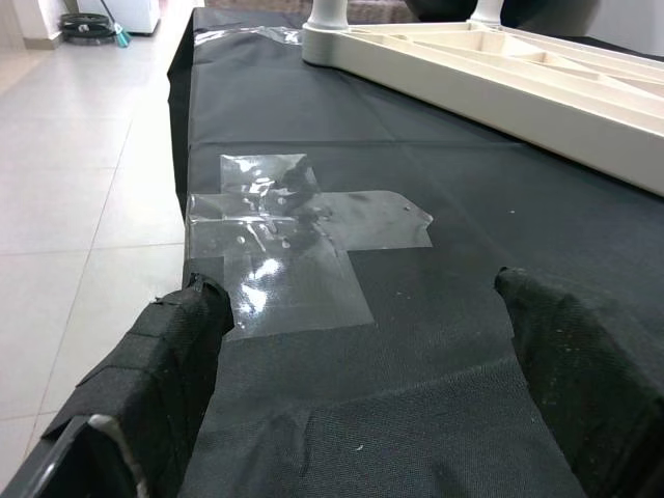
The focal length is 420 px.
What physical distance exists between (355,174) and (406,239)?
0.07 meters

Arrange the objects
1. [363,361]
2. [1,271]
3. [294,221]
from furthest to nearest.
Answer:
[1,271]
[294,221]
[363,361]

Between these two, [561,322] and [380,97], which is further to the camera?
[380,97]

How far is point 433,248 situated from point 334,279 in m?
0.06

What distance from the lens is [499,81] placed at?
0.36 meters

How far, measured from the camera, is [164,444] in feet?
0.23

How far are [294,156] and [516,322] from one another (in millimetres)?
223

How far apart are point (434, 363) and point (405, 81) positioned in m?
0.34

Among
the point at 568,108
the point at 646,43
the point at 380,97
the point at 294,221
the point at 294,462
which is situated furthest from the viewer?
the point at 646,43

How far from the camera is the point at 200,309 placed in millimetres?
87

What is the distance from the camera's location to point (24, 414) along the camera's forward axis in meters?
0.81

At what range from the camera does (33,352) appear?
91.7 cm

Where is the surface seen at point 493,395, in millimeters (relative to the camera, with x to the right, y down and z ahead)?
(55, 51, 151)

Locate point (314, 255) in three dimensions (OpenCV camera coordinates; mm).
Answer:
(-11, 3, 205)

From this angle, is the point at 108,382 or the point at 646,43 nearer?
the point at 108,382

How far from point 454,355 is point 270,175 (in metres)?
0.16

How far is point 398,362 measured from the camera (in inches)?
6.23

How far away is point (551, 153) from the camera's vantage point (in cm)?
35.0

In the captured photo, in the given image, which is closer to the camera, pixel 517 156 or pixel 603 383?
pixel 603 383

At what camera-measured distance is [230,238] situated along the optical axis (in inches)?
8.18

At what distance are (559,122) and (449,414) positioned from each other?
0.28m

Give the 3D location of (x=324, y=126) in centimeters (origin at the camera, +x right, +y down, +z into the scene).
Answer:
(-1.1, -10.0, 34.6)

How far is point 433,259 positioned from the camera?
213 mm
